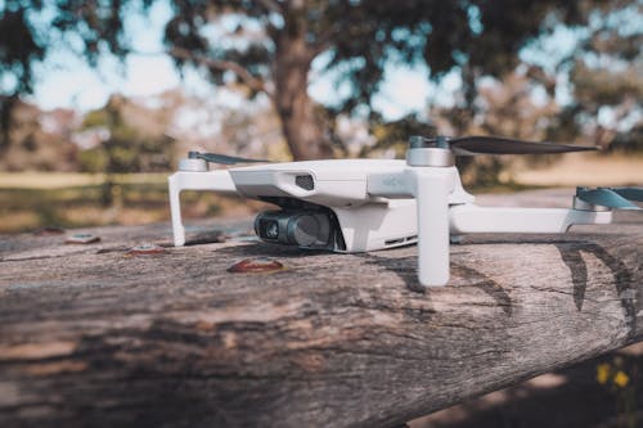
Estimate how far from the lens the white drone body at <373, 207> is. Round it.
0.38 m
